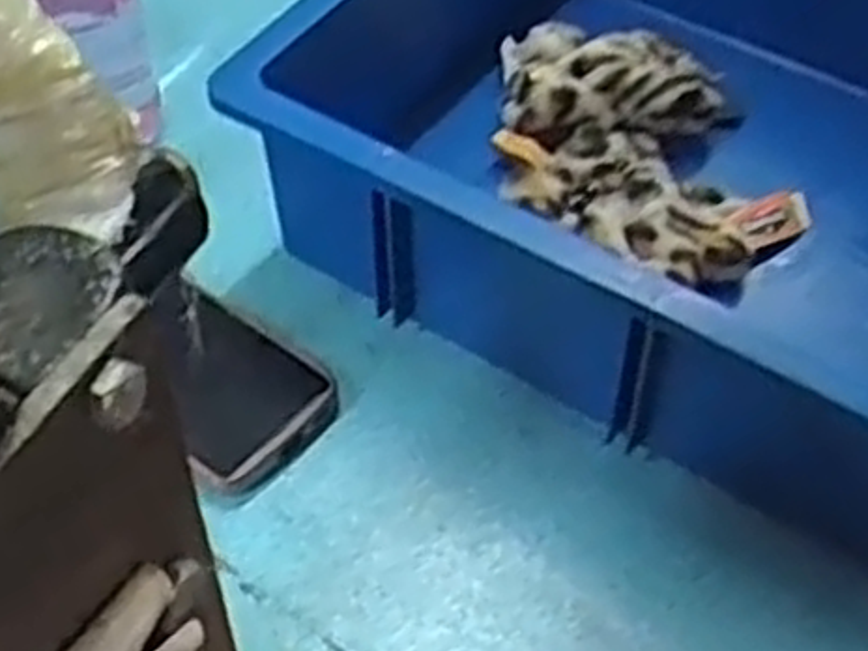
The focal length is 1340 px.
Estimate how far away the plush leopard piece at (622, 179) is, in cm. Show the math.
Endpoints: (500, 67), (811, 222)
Actual size ≈ 17.5 cm
Apparent size = √((811 − 500)² + (222 − 67)²) = 347 px
Distance from the camera = focal length × actual size ÷ apparent size = 1340 × 17.5 ÷ 347 = 67.6 cm
